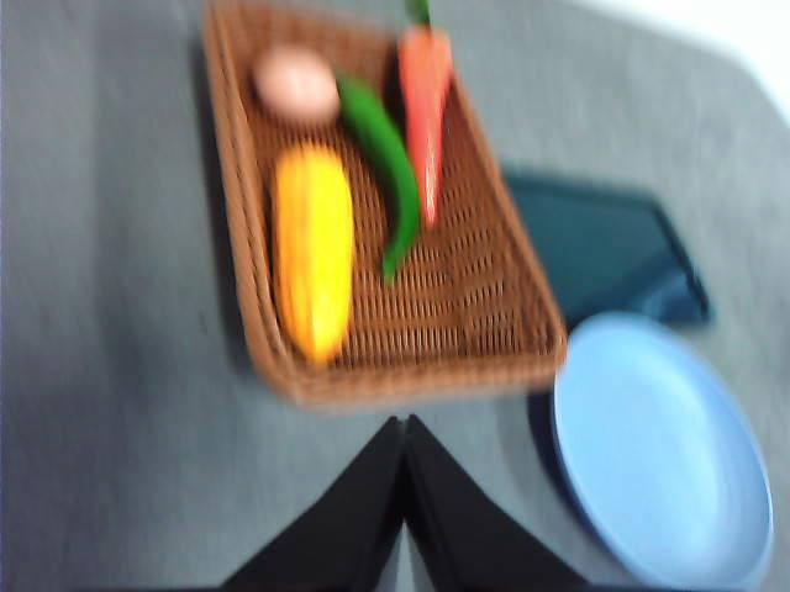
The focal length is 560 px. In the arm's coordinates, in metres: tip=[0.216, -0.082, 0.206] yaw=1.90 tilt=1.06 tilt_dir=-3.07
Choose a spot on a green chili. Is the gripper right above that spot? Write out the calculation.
Green chili: at (384, 173)
Spot straight below the gripper: (240, 583)
Error right in the picture ≈ 0.046 m
Error up in the picture ≈ 0.258 m
Picture right, in the arm's axes = (cos(yaw), sin(yaw)) = (cos(1.90), sin(1.90)) = (-0.323, 0.946)
Picture up, in the arm's axes = (-sin(yaw), cos(yaw)) = (-0.946, -0.323)
Move = error right · picture right + error up · picture up = 0.046 · (-0.323, 0.946) + 0.258 · (-0.946, -0.323) = (-0.259, -0.040) m
Goal = tip + move = (0.216, -0.082) + (-0.259, -0.040) = (-0.043, -0.122) m
Distance to move = √((-0.259)² + (-0.040)²) = 0.262 m
Lined up (within 0.02 m)? 0.262 ≥ 0.02, so no
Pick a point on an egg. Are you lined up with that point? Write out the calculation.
Egg: at (298, 84)
Spot straight below the gripper: (240, 583)
Error right in the picture ≈ -0.026 m, ignoring height (the point only appears right of the landing spot because of the viewpoint)
Error up in the picture ≈ 0.293 m
Picture right, in the arm's axes = (cos(yaw), sin(yaw)) = (cos(1.90), sin(1.90)) = (-0.323, 0.946)
Picture up, in the arm's axes = (-sin(yaw), cos(yaw)) = (-0.946, -0.323)
Move = error right · picture right + error up · picture up = -0.026 · (-0.323, 0.946) + 0.293 · (-0.946, -0.323) = (-0.269, -0.119) m
Goal = tip + move = (0.216, -0.082) + (-0.269, -0.119) = (-0.053, -0.201) m
Distance to move = √((-0.269)² + (-0.119)²) = 0.294 m
Lined up (within 0.02 m)? 0.294 ≥ 0.02, so no
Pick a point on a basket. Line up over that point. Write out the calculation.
Basket: at (482, 352)
Spot straight below the gripper: (240, 583)
Error right in the picture ≈ 0.125 m
Error up in the picture ≈ 0.139 m
Picture right, in the arm's axes = (cos(yaw), sin(yaw)) = (cos(1.90), sin(1.90)) = (-0.323, 0.946)
Picture up, in the arm's axes = (-sin(yaw), cos(yaw)) = (-0.946, -0.323)
Move = error right · picture right + error up · picture up = 0.125 · (-0.323, 0.946) + 0.139 · (-0.946, -0.323) = (-0.172, 0.073) m
Goal = tip + move = (0.216, -0.082) + (-0.172, 0.073) = (0.044, -0.009) m
Distance to move = √((-0.172)² + 0.073²) = 0.187 m
Lined up before the move (within 0.02 m)? 0.187 ≥ 0.02, so no
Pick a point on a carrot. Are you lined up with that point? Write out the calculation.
Carrot: at (426, 104)
Spot straight below the gripper: (240, 583)
Error right in the picture ≈ 0.066 m
Error up in the picture ≈ 0.309 m
Picture right, in the arm's axes = (cos(yaw), sin(yaw)) = (cos(1.90), sin(1.90)) = (-0.323, 0.946)
Picture up, in the arm's axes = (-sin(yaw), cos(yaw)) = (-0.946, -0.323)
Move = error right · picture right + error up · picture up = 0.066 · (-0.323, 0.946) + 0.309 · (-0.946, -0.323) = (-0.314, -0.037) m
Goal = tip + move = (0.216, -0.082) + (-0.314, -0.037) = (-0.098, -0.119) m
Distance to move = √((-0.314)² + (-0.037)²) = 0.316 m
Lined up (within 0.02 m)? 0.316 ≥ 0.02, so no
